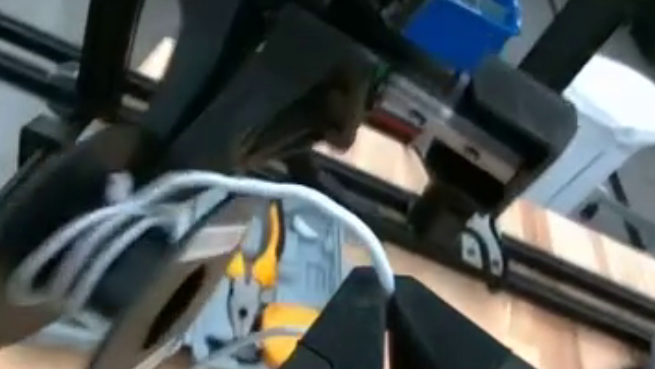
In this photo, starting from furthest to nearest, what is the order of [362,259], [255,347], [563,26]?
[362,259] > [563,26] > [255,347]

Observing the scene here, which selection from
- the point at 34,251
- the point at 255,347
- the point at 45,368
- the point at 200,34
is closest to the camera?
the point at 34,251

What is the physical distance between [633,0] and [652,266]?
45.2 cm

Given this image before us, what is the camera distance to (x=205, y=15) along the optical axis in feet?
0.558

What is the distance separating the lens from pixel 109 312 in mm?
150

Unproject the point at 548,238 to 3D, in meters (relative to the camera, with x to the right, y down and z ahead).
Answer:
(0.269, 0.066, 0.724)

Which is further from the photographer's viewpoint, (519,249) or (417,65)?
(519,249)

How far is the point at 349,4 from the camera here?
6.94 inches

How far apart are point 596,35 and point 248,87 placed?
0.392m

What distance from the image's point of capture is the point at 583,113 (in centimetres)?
156.0

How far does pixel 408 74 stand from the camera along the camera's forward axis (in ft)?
0.596

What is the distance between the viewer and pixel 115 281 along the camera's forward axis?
0.489ft

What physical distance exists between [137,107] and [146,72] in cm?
6.7

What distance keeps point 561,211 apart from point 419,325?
191.4 cm

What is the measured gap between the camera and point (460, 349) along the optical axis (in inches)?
2.93

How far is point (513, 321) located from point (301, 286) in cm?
24.0

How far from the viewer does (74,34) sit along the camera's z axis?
183.3cm

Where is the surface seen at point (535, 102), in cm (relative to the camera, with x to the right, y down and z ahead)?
(6.2, -2.4, 17.8)

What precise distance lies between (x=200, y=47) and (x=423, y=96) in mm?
67

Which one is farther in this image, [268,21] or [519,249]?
[519,249]

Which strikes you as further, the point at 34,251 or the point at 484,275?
the point at 484,275

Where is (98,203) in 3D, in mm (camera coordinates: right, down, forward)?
(-59, 5, 154)

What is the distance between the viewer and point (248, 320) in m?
0.456
